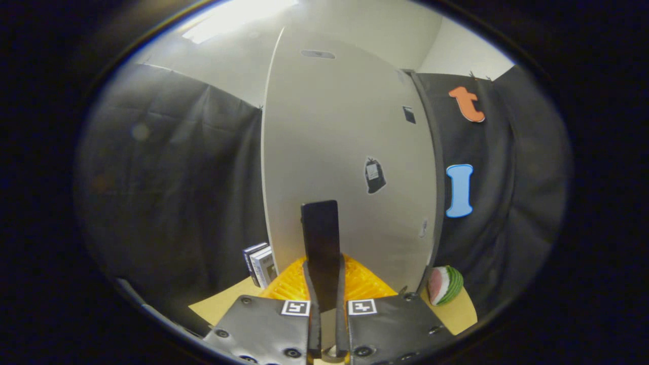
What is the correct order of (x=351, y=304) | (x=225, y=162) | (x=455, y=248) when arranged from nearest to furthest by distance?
(x=351, y=304), (x=455, y=248), (x=225, y=162)

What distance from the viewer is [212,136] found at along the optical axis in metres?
0.708

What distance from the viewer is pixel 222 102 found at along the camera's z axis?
73.3 cm

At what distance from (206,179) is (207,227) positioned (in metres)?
0.288

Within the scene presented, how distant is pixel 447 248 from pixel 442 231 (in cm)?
12.3

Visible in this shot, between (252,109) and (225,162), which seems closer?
(225,162)

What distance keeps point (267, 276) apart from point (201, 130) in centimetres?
89.2

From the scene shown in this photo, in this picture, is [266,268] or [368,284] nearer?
[368,284]

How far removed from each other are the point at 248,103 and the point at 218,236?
3.354ft

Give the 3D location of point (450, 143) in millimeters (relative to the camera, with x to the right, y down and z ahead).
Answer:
(538, -231, 568)

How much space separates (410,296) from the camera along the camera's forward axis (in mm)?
64

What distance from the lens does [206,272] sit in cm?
58.8

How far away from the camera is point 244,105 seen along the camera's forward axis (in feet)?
2.997

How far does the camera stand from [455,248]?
621 millimetres

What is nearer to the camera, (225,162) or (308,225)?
(308,225)

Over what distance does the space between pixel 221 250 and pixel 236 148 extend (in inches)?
27.20

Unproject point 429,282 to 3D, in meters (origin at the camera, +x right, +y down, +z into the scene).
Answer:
(0.457, 0.485, 0.537)

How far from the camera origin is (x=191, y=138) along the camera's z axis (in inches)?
22.88

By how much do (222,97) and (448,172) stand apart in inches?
52.75

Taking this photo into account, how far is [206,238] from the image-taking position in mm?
655

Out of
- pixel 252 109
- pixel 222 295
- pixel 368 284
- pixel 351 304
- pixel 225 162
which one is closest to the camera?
pixel 351 304

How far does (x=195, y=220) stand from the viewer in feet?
2.024

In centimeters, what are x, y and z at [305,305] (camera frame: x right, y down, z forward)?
(-1.2, 6.8, 6.4)
